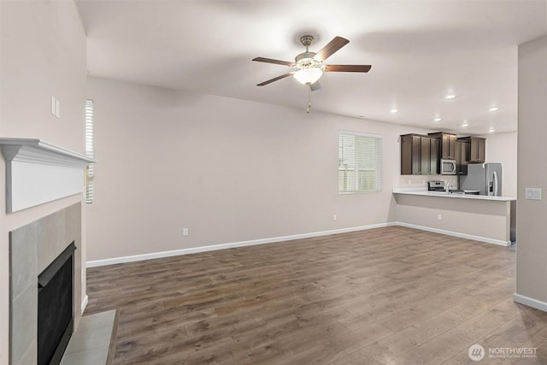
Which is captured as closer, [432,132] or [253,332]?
[253,332]

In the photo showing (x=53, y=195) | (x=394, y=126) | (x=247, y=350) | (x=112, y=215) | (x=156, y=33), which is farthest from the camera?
(x=394, y=126)

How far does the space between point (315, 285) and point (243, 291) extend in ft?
2.82

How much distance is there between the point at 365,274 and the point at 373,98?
3.01m

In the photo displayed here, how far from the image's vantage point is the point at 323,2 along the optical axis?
6.85ft

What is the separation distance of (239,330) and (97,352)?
1012 mm

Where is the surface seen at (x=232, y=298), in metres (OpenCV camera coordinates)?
(-0.43, 1.23, 2.79)

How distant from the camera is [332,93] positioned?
4406 millimetres

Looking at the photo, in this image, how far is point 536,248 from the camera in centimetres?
257

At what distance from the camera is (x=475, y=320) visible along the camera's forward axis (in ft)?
7.72

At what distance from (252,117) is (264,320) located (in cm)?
355

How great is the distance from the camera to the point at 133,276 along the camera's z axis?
11.1ft

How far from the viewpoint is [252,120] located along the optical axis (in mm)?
4922

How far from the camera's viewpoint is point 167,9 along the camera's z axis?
2.17 metres

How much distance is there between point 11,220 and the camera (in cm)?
106

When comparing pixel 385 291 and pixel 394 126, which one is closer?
pixel 385 291

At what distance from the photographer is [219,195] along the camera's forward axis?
462 centimetres

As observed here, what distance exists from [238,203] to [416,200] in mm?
4562

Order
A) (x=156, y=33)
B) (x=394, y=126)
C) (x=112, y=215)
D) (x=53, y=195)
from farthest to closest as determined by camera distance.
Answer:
(x=394, y=126), (x=112, y=215), (x=156, y=33), (x=53, y=195)

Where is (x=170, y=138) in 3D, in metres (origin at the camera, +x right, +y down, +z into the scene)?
(-1.65, -0.70, 4.22)

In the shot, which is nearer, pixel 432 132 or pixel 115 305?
pixel 115 305

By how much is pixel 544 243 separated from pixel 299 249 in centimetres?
309

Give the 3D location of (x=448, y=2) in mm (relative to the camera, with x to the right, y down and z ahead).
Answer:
(1374, -1417, 2072)
